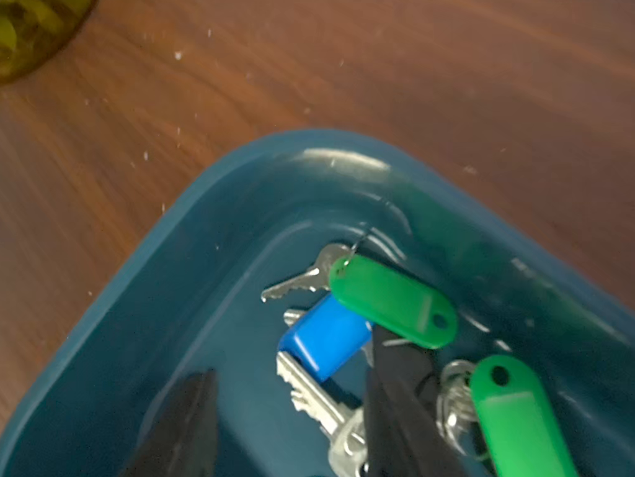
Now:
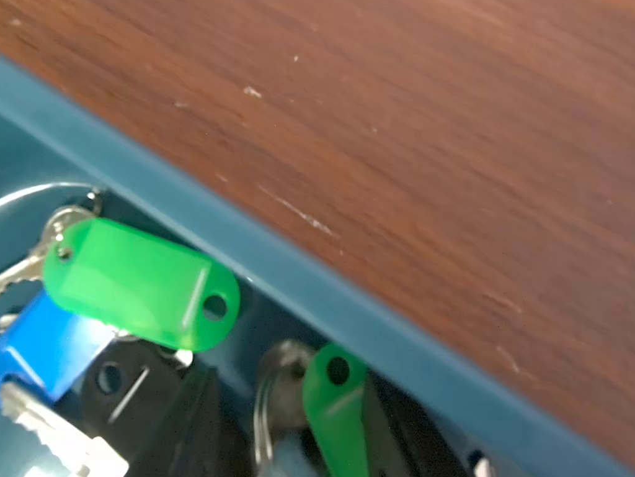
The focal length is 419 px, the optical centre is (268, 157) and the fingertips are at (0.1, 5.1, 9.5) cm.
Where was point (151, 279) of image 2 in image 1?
[397, 298]
